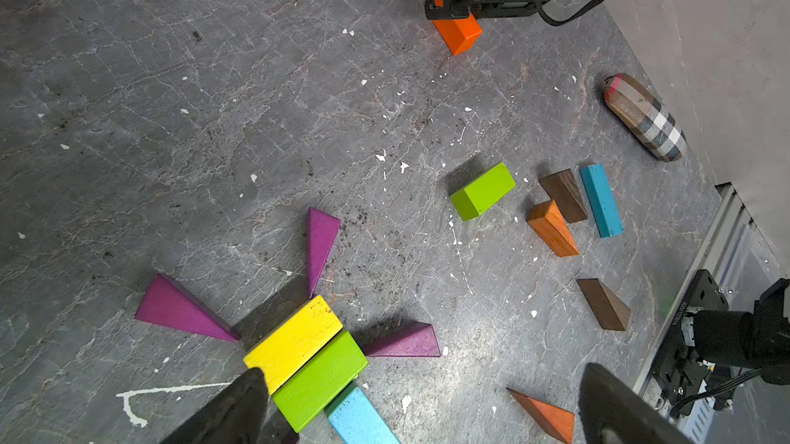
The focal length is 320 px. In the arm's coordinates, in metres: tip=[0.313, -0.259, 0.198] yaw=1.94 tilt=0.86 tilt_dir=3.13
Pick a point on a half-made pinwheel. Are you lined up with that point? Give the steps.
Half-made pinwheel: pixel (309, 361)
Going straight down, the gripper lands at: (340, 347)
Offset right in the image: about -0.020 m
Offset up in the image: about -0.007 m
Image right, in the arm's axes = (cos(yaw), sin(yaw)) = (cos(1.94), sin(1.94)) = (-0.361, 0.933)
Image up, in the arm's axes = (-sin(yaw), cos(yaw)) = (-0.933, -0.361)
Move = offset right * image right + offset up * image up = -0.020 * (-0.361, 0.933) + (-0.007) * (-0.933, -0.361) = (0.014, -0.016) m
Goal = tip + move = (0.313, -0.259) + (0.014, -0.016) = (0.327, -0.275) m
Length of the move = sqrt(0.014^2 + (-0.016)^2) = 0.021 m
Lined up (within 0.02 m)? 0.021 >= 0.02, so no
